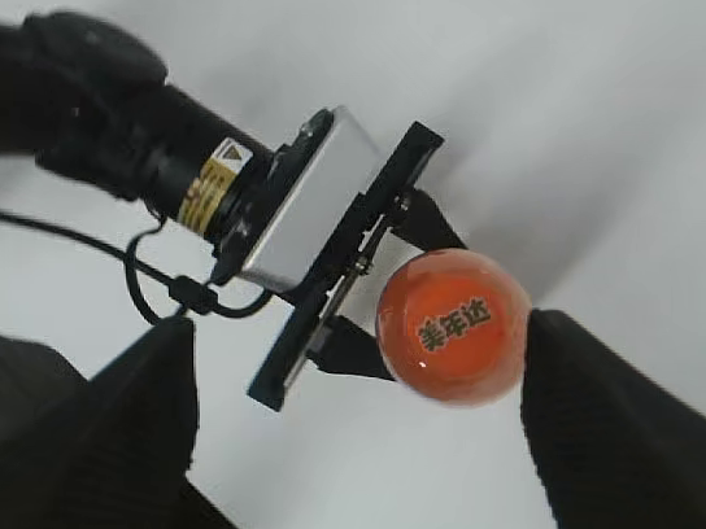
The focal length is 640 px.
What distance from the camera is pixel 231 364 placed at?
43.8 cm

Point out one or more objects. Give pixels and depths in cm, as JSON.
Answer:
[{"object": "cap", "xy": [453, 326], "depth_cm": 18.2}]

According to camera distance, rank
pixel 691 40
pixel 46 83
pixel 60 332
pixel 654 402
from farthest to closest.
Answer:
pixel 60 332, pixel 691 40, pixel 46 83, pixel 654 402

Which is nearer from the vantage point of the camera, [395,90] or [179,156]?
[179,156]

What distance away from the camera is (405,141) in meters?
0.319

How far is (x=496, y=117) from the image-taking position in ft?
1.373

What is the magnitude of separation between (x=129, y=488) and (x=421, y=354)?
107 mm

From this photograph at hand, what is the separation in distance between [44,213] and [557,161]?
369mm

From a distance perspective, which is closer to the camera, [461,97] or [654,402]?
[654,402]

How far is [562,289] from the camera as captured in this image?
399 mm

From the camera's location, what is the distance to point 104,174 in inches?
11.86

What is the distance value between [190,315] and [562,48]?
0.310 m

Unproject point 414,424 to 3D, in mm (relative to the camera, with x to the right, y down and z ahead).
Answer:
(39, 101, 411)

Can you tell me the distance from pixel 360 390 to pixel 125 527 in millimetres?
334

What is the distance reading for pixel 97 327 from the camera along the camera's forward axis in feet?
1.507

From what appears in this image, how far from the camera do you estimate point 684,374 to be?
381mm

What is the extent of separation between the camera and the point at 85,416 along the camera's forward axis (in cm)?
8.6

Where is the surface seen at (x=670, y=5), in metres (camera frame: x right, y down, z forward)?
(0.206, -0.169, 0.404)
